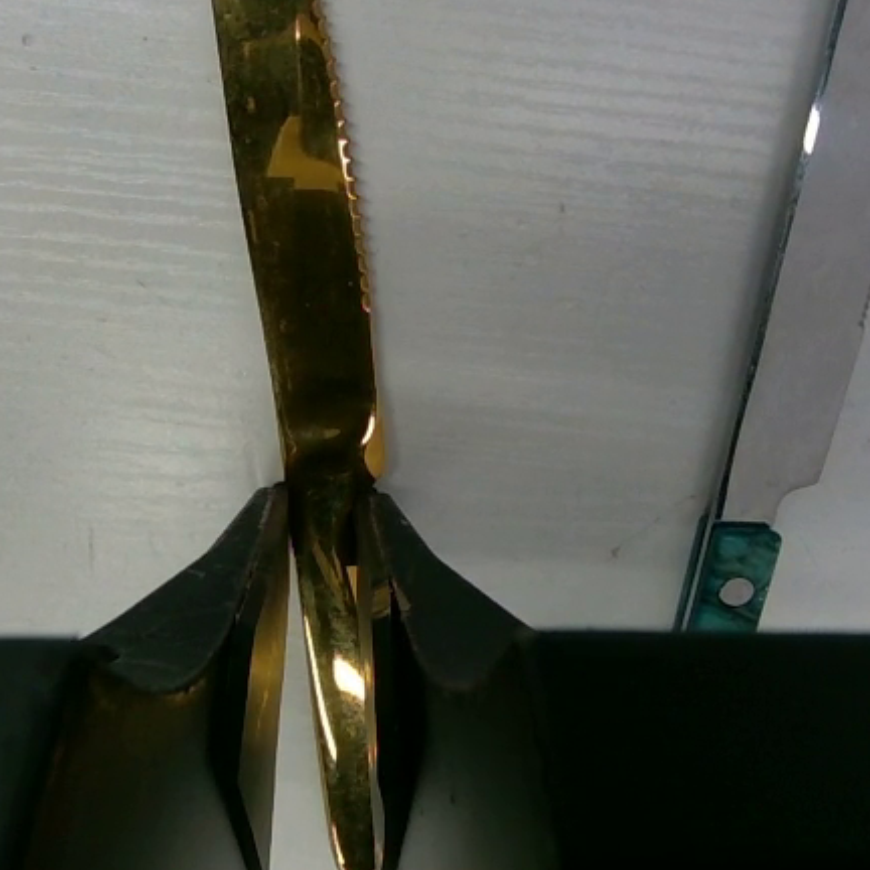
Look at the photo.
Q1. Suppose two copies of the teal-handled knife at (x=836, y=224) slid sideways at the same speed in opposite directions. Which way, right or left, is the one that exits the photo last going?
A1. Left.

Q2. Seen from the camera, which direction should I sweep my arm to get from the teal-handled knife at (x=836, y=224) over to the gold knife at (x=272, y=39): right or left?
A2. Left.

